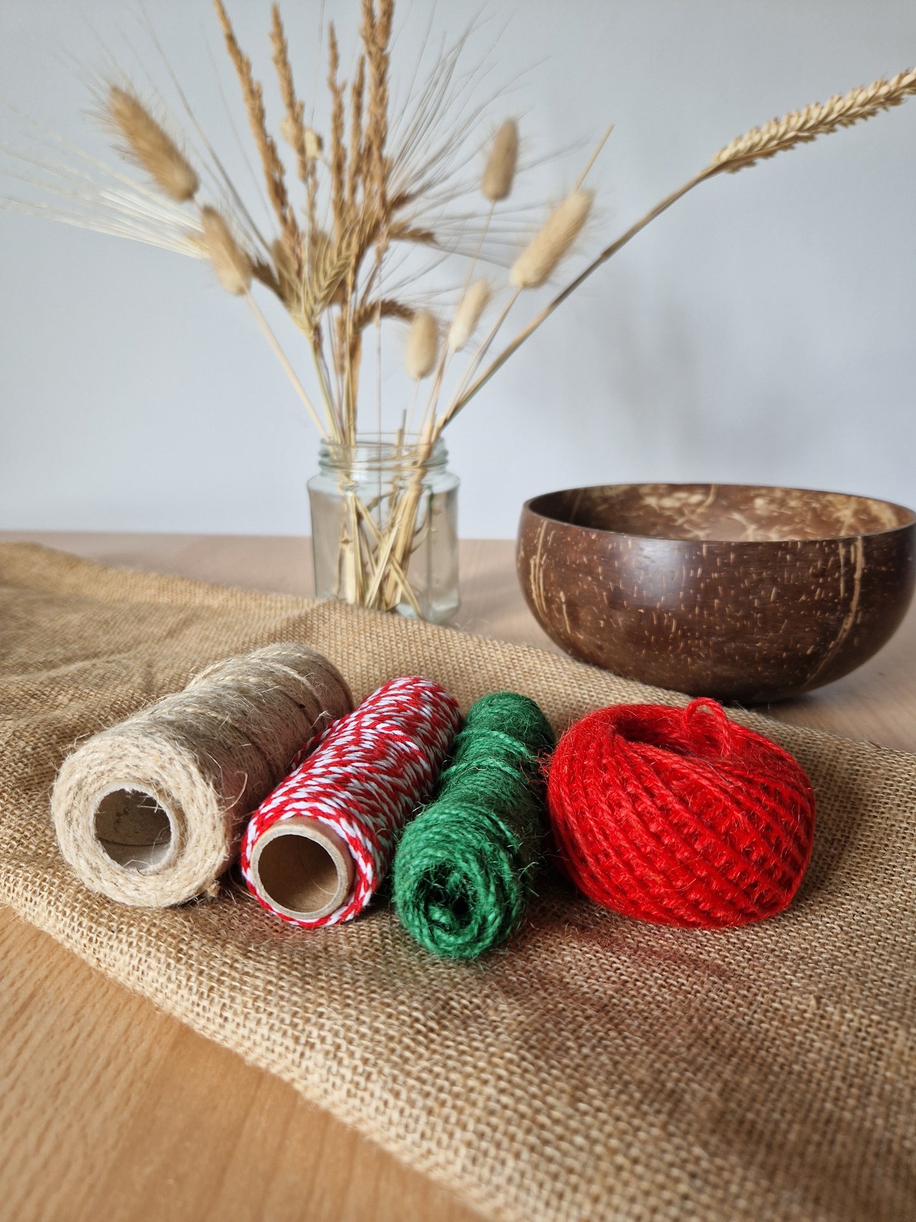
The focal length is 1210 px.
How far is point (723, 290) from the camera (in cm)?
82.7
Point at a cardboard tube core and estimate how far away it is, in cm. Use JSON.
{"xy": [302, 868], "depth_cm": 36.2}
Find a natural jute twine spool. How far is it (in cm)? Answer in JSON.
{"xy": [191, 773], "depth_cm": 34.4}
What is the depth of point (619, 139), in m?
0.799
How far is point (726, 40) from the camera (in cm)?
77.2
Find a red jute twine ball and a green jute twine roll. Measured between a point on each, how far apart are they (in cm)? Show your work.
Red jute twine ball: at (679, 815), depth ≈ 32.9 cm
Green jute twine roll: at (477, 834), depth ≈ 32.6 cm
Gap across the image ≈ 5.5 cm
Depth gap = 32.9 - 32.6 = 0.3 cm
Straight-line distance = sqrt(gap across the image^2 + depth gap^2) = sqrt(5.5^2 + 0.3^2) = 5.5 cm
